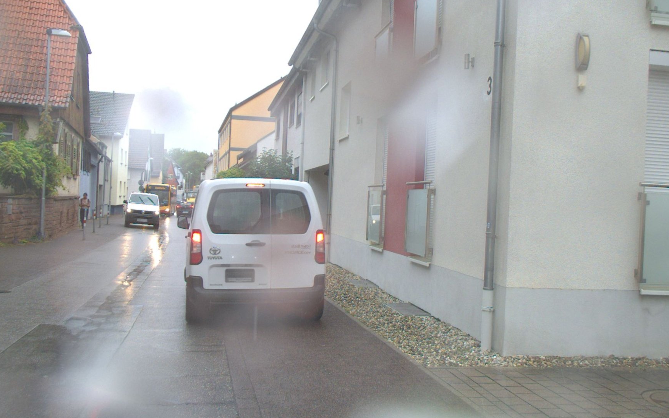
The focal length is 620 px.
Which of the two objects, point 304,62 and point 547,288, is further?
point 304,62

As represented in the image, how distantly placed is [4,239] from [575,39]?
632 inches

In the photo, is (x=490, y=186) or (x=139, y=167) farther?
(x=139, y=167)

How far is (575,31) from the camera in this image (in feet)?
21.5

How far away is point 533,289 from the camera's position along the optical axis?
6.68m

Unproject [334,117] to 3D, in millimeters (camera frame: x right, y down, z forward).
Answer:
(-6, -2327, 16654)

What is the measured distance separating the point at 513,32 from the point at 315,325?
4.01 meters

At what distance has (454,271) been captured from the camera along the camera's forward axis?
8234 mm

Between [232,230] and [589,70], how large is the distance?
4.39 meters

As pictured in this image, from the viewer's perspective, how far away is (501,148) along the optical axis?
684 cm

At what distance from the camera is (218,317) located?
7458 mm

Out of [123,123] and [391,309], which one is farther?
[123,123]

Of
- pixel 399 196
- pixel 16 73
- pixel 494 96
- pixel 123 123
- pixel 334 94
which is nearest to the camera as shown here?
pixel 494 96

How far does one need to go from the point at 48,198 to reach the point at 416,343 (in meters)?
16.7

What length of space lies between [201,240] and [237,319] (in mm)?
1013

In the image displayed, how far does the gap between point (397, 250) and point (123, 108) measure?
51.9 meters

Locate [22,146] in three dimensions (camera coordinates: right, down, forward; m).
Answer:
(-9.28, -1.78, 18.38)

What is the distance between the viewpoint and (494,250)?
6802 millimetres

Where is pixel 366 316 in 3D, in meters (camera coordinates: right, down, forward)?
(0.45, 1.40, 8.58)

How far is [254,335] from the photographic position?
289 inches

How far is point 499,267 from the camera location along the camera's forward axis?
6.81 meters

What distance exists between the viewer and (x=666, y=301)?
692cm

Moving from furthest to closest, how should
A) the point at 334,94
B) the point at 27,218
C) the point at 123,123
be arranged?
1. the point at 123,123
2. the point at 27,218
3. the point at 334,94
